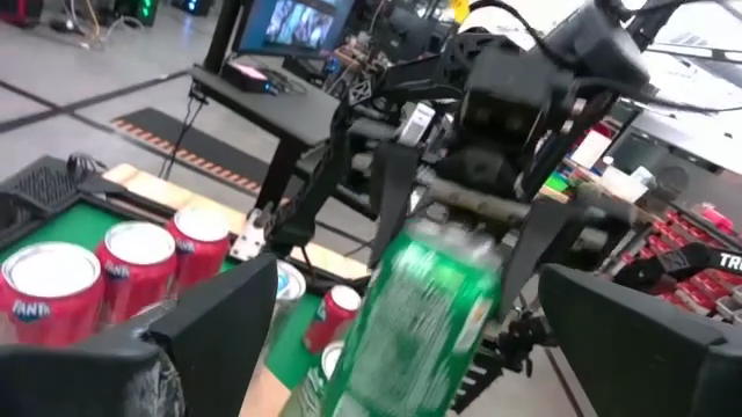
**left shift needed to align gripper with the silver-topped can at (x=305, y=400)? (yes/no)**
yes

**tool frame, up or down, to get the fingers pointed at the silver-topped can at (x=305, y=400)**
down

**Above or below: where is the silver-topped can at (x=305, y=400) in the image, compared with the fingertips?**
below

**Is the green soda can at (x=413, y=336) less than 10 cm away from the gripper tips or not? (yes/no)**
yes

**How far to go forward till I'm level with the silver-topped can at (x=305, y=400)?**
approx. 136 mm

